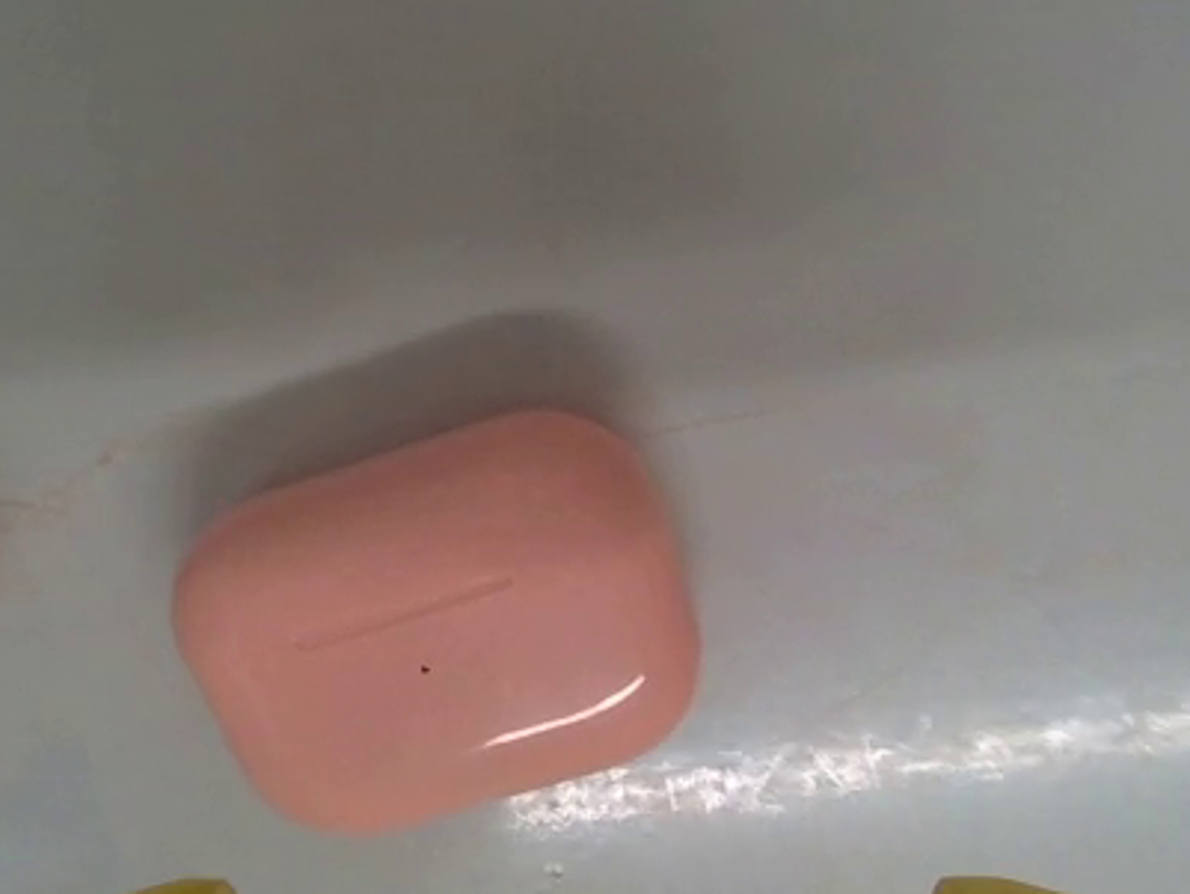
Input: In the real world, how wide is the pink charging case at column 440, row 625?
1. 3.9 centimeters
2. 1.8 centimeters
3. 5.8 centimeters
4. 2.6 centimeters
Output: 3
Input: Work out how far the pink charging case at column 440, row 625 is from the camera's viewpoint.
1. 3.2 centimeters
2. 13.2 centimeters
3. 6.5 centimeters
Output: 2
